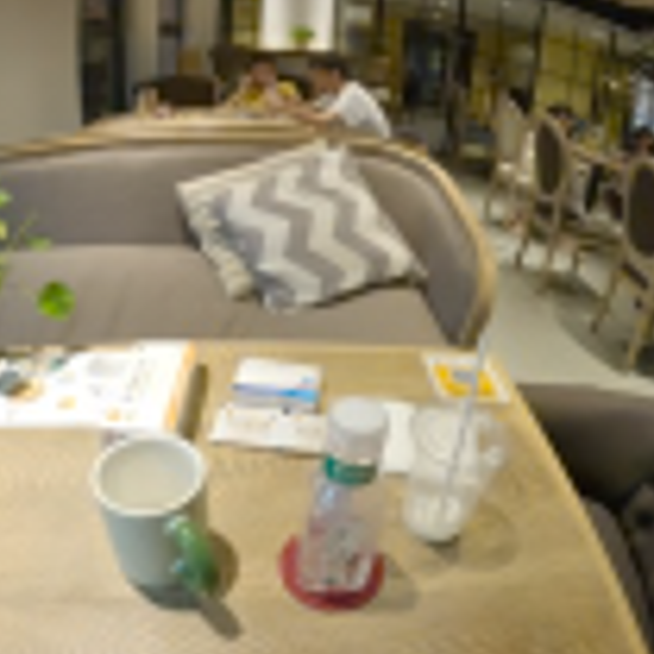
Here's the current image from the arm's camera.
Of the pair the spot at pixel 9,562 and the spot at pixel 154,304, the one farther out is the spot at pixel 154,304.
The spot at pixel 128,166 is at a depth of 5 feet.
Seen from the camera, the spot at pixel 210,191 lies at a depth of 5 feet.
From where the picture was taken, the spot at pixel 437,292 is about 4 feet away.
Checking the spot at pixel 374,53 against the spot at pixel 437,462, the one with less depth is the spot at pixel 437,462.
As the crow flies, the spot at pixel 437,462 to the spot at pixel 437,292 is 3 feet.
